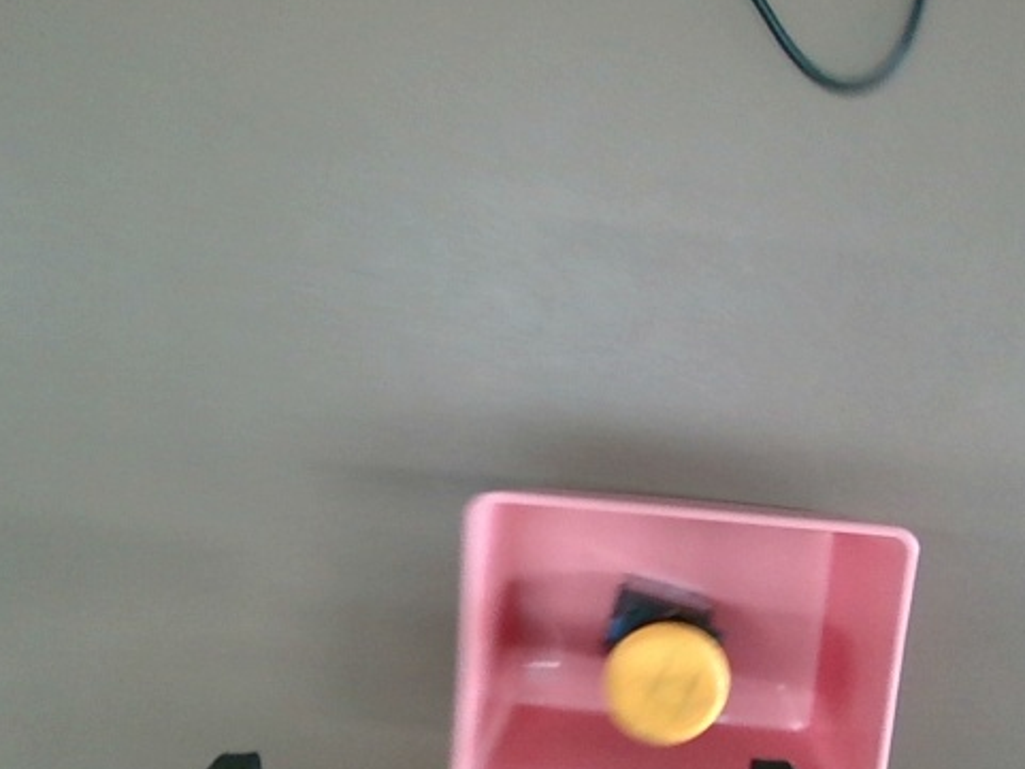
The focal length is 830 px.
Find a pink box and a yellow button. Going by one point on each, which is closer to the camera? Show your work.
Pink box: at (810, 593), depth ≈ 33.6 cm
Yellow button: at (670, 678), depth ≈ 26.0 cm
Comparison: 26.0 < 33.6
Closer: yellow button
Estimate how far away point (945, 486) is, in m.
0.328
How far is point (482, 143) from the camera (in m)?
0.322
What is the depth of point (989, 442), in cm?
32.5
